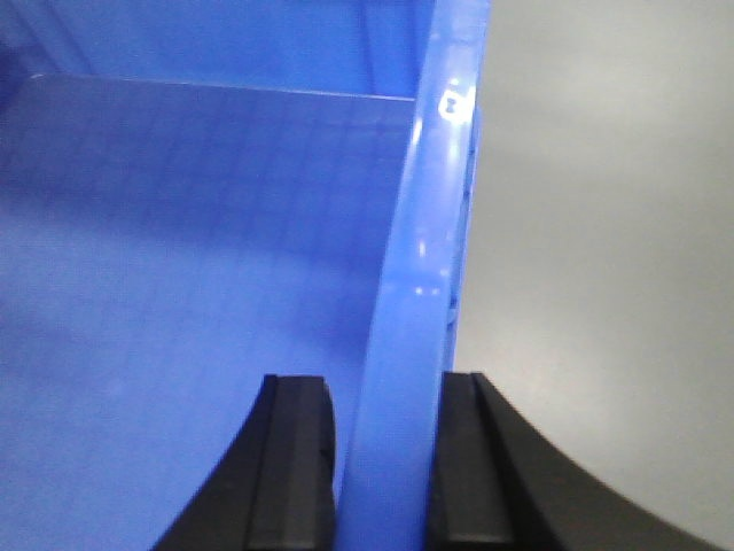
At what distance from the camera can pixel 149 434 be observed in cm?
26.9

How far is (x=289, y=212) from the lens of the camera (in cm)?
31.9

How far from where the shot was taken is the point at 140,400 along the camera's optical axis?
0.913 ft

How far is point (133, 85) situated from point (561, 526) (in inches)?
15.30

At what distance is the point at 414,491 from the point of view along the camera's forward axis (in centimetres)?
9.2

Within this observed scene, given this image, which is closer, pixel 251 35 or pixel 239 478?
pixel 239 478

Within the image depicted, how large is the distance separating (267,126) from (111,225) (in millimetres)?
109

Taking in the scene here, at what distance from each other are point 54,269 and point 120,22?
14.8 centimetres

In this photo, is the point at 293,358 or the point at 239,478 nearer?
the point at 239,478

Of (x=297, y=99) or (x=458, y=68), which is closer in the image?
(x=458, y=68)

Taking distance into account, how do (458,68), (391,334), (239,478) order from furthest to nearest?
(458,68) > (391,334) > (239,478)

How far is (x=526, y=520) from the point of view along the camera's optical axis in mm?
73

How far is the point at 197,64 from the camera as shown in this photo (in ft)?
1.172

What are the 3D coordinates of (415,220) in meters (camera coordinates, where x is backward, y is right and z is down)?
(-0.143, 0.012, -0.009)

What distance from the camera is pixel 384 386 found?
11.0 centimetres

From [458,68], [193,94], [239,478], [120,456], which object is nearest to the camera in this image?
[239,478]

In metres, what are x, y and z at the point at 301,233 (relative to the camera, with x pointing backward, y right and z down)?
(-0.313, -0.037, -0.013)

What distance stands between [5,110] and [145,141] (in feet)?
0.252

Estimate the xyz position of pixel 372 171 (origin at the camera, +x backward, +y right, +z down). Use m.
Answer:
(-0.331, 0.003, -0.050)

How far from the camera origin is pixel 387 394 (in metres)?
0.108

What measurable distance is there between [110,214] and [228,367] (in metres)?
0.128

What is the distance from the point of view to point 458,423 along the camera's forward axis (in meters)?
0.102

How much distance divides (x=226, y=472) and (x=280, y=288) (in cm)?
21.0
